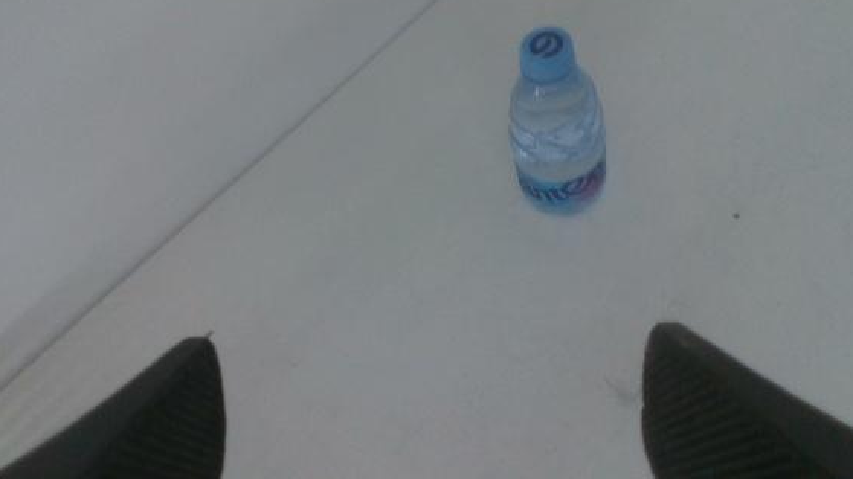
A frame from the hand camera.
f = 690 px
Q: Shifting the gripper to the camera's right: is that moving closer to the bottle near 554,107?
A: Yes
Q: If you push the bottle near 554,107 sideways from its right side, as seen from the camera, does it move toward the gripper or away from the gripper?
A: Toward the gripper
